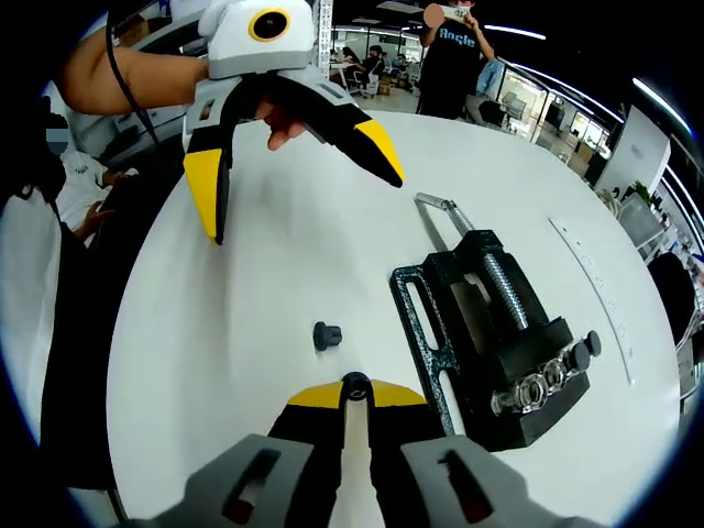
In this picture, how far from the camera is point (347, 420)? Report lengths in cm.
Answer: Around 11.8 cm.
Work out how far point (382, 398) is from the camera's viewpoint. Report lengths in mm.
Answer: I'd estimate 86 mm.
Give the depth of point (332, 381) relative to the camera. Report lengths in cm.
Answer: Depth: 13.3 cm.
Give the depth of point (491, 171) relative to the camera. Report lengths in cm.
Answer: Roughly 33.3 cm.
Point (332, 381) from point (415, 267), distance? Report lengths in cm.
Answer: Around 10.6 cm, point to point.
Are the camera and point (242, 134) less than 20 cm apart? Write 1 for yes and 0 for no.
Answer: 0
